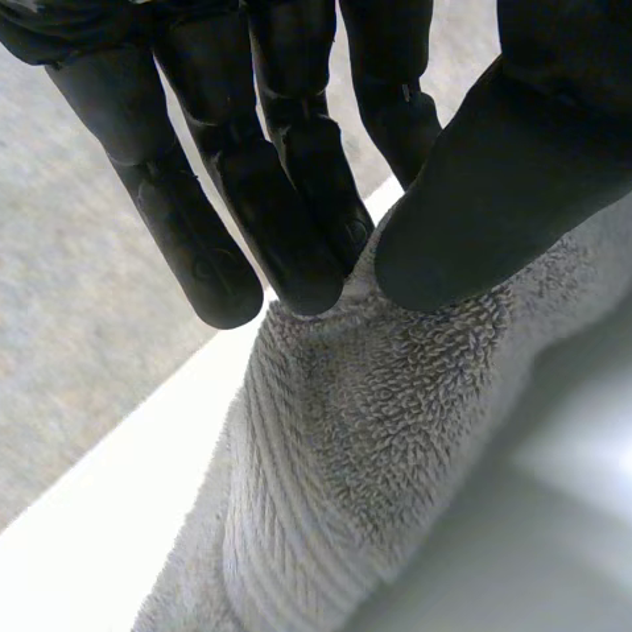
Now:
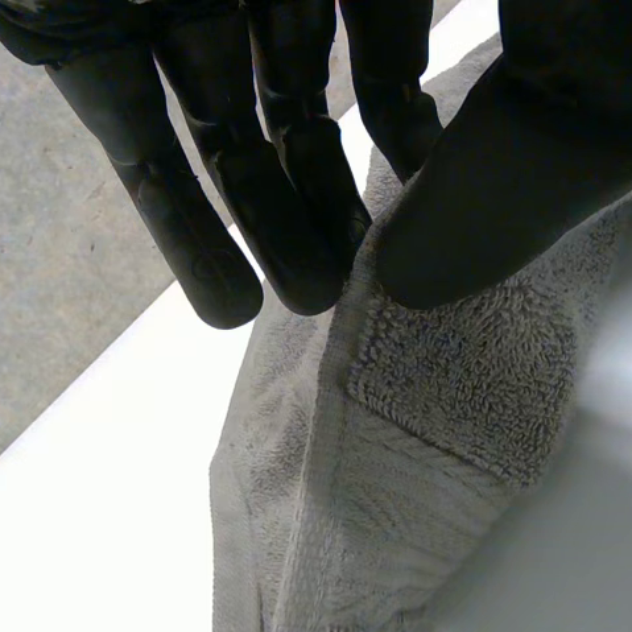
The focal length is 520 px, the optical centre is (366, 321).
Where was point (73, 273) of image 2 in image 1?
[75, 360]
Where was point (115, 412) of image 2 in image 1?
[105, 519]
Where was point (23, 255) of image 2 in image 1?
[25, 340]
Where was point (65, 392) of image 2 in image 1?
[55, 487]
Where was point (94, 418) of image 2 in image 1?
[82, 525]
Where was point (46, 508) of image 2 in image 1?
out of view
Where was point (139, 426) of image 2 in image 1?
[129, 541]
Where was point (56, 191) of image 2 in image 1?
[66, 276]
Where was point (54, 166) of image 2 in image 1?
[67, 251]
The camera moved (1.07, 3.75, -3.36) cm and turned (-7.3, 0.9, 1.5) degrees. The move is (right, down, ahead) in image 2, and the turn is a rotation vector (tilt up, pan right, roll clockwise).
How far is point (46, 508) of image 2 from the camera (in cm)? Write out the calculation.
Match in image 1: out of view, so can't triangulate
Depth: about 48.3 cm
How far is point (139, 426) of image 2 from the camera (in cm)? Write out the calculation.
Match in image 1: (129, 541)
Lens distortion: small
With the camera's turn undone = (129, 541) rotated by (7.3, -0.9, -1.5) degrees = (135, 474)
Shift in y = 474 - 426 = 48 px
Pixels from centre = 474 - 321 = 153 px
Depth = (focal length * move down - pixels from centre * move ahead) / shift = (520 * 3.75 - 153 * (-3.36)) / 48 = (1950 - (-514.08)) / 48 = 2464.08 / 48 = 51.3 cm
